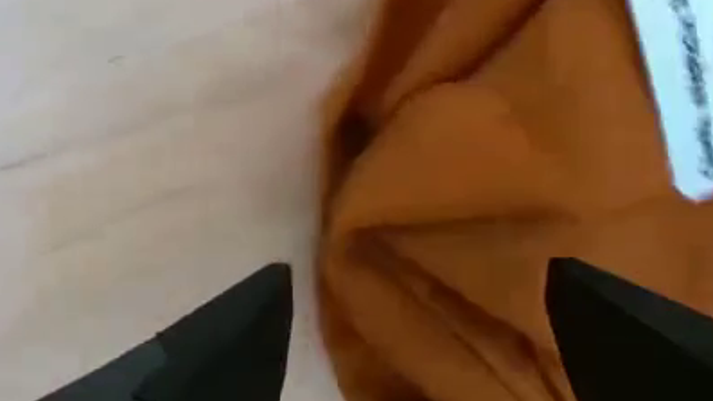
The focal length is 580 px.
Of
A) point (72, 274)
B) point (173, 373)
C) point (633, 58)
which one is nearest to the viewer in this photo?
point (173, 373)

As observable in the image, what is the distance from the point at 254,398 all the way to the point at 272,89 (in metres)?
0.08

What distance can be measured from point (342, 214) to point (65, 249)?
0.06 meters

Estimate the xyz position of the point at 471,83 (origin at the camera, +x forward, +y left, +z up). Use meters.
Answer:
(0.115, -0.023, 0.023)

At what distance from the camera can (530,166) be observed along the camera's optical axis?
0.372 ft

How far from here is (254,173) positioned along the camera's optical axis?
0.14 metres

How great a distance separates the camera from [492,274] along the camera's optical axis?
0.12 meters

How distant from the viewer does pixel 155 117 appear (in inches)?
5.18

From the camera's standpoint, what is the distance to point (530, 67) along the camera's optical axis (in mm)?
113

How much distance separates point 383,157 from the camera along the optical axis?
11.6 cm

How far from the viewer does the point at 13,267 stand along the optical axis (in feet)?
0.43

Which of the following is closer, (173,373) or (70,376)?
(173,373)

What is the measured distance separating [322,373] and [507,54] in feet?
0.28

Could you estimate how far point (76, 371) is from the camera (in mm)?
135

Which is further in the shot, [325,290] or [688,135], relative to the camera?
[325,290]

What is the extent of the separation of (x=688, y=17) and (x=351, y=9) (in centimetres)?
7.1

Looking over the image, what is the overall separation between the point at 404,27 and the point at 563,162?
45 mm

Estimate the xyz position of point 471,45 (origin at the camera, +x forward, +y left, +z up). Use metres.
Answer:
(0.118, -0.024, 0.032)

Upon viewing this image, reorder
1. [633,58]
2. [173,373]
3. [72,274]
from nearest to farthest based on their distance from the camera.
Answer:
1. [173,373]
2. [633,58]
3. [72,274]

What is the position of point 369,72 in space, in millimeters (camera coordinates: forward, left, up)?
(132, -3, 29)

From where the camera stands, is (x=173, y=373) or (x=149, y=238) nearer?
(x=173, y=373)

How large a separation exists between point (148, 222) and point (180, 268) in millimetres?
13

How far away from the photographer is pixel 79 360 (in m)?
0.14
